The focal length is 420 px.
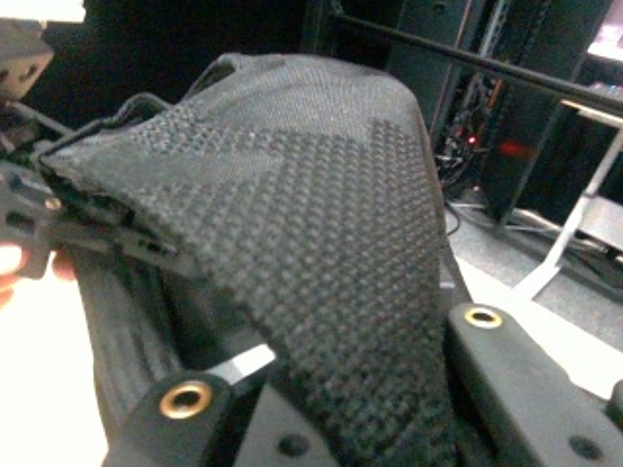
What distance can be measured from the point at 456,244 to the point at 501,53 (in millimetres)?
916

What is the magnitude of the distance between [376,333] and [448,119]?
2.117 m

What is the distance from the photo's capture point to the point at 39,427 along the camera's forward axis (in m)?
0.323

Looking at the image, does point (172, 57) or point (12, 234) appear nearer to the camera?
point (12, 234)

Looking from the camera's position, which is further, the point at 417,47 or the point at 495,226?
the point at 495,226

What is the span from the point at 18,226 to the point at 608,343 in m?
1.739

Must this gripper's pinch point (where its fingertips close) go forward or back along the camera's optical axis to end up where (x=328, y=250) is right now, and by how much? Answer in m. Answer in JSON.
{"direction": "back", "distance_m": 0.045}

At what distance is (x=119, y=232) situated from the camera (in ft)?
0.515

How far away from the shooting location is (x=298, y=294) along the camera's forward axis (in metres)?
0.062

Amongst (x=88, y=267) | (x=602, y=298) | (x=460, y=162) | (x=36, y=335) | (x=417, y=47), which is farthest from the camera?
(x=460, y=162)

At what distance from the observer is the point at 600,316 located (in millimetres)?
1531

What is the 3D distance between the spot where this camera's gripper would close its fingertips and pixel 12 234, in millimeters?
127

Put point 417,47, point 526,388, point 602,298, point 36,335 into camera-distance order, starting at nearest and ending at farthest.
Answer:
point 526,388 → point 36,335 → point 417,47 → point 602,298

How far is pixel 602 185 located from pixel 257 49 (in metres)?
1.334

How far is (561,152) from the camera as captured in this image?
76.60 inches

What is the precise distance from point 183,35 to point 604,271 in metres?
1.906

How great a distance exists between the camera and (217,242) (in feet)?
0.207

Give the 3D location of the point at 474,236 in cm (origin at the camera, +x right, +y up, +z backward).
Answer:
(75.8, -1.3, -192.6)

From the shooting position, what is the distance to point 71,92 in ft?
3.937

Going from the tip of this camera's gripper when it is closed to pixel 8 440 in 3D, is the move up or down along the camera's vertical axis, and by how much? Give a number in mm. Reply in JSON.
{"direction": "down", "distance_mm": 139}

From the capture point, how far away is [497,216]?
1.831m

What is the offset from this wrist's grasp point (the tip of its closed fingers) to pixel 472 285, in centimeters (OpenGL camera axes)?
(19.9, -6.0, -44.0)

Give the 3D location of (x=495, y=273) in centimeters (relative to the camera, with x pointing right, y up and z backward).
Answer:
(75.8, -16.4, -169.5)

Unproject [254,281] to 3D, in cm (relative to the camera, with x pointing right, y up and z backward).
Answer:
(-0.8, -0.7, -6.1)

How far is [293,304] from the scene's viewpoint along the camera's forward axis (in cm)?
6.1

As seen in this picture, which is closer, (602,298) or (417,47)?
(417,47)

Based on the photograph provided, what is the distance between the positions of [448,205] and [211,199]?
2.223 metres
